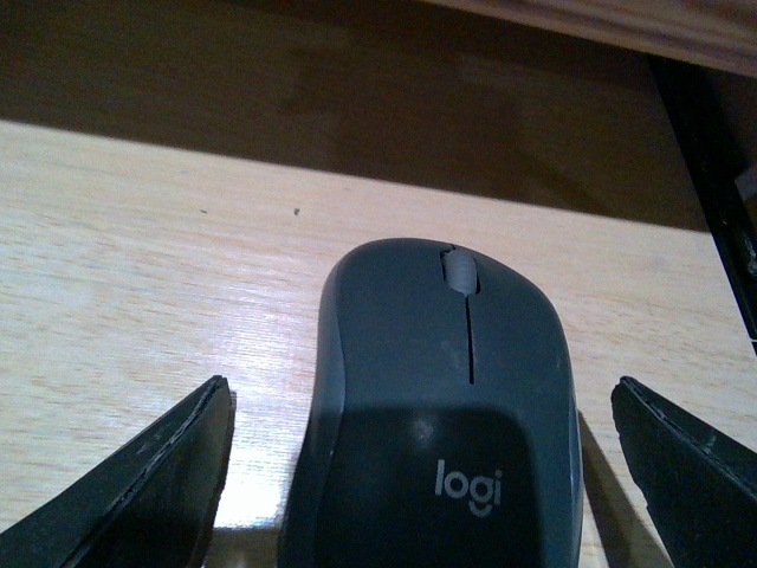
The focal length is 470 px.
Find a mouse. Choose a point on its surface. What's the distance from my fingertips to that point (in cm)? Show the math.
Where the fingertips would meet: at (415, 395), depth ~ 10.0 cm
Mouse: at (440, 458), depth ~ 8.0 cm
Ahead = object depth - fingertip depth = 8.0 - 10.0 = -2.0 cm
Right of the fingertips ~ 0.3 cm
Down from the fingertips ~ 0.6 cm
Straight-line distance = sqrt(ahead**2 + right**2 + down**2) = sqrt((-2.0)**2 + 0.3**2 + 0.6**2) = 2.1 cm
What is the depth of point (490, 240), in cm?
14.3
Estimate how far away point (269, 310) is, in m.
0.119
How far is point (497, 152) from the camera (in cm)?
16.5
